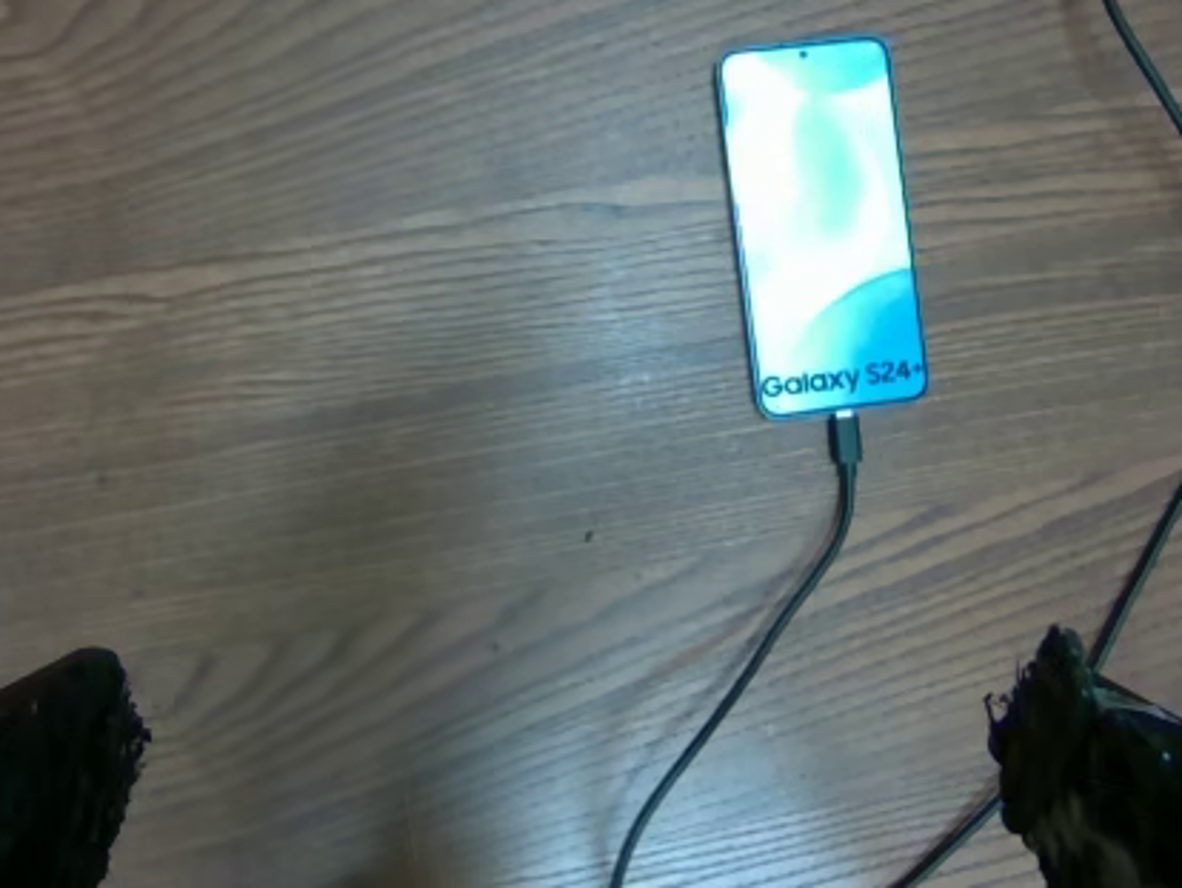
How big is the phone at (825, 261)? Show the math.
True span ≈ 15.8 cm
Opposite edges: (800, 44), (843, 410)
Span in the image = √((843 - 800)² + (410 - 44)²) = 369 px
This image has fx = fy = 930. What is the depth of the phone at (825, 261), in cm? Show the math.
Distance from the camera = focal length × true span / span in the image = 930 × 15.8 / 369 = 39.8 cm
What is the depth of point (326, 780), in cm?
39.1
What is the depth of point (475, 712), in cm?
39.5
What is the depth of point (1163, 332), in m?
0.416
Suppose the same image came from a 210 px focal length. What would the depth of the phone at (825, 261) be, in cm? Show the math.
Distance from the camera = focal length × true span / span in the image = 210 × 15.8 / 369 = 9.0 cm
